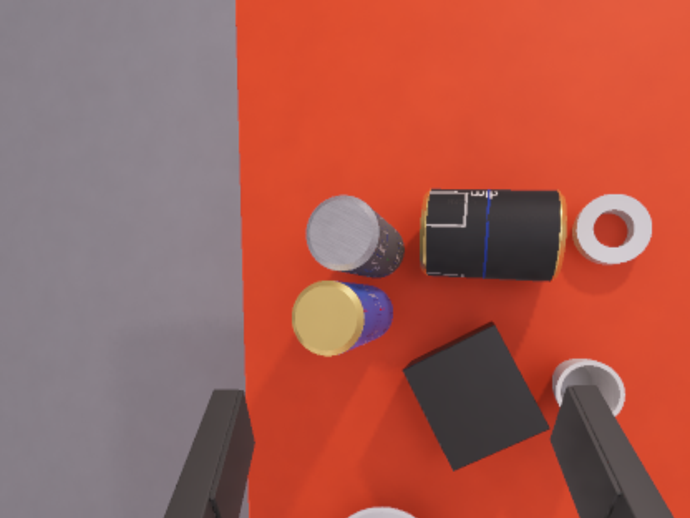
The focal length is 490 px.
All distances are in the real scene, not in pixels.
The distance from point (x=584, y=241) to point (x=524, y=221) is 8 centimetres.
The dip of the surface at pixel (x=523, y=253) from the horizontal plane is 29°.
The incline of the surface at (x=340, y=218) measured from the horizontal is 0°.
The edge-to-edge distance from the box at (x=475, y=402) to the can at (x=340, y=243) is 8 centimetres.
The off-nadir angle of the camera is 16°.
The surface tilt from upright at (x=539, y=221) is 80°.
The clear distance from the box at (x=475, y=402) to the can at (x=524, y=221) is 4 centimetres.
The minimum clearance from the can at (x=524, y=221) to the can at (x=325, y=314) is 4 centimetres.
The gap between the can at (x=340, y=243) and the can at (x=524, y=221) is 2 centimetres.
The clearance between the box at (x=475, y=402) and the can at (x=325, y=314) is 4 centimetres.
